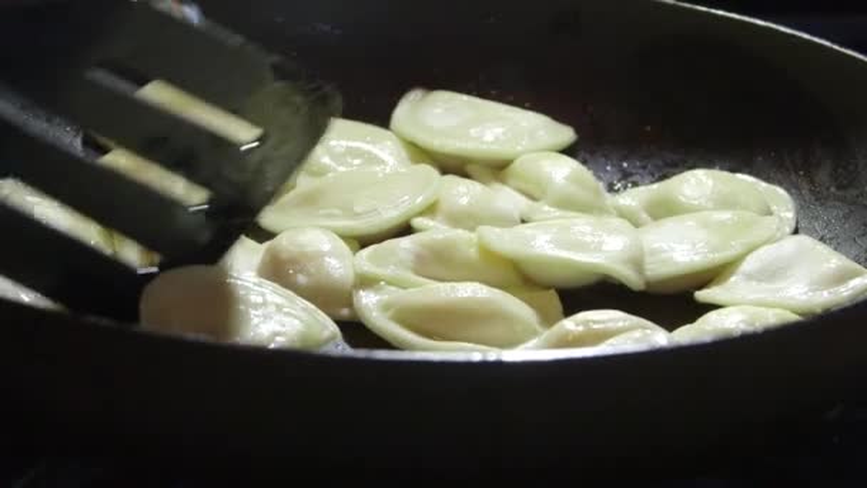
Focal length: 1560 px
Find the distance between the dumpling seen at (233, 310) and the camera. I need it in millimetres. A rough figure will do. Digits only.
487
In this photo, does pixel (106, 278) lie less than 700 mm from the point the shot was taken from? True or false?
true
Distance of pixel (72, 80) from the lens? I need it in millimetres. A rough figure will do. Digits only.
446
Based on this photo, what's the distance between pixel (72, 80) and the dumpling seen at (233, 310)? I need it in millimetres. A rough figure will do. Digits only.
88
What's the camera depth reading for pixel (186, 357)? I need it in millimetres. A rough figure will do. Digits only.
391
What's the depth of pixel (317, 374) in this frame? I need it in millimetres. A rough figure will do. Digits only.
389
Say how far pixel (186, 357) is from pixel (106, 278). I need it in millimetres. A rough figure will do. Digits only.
87
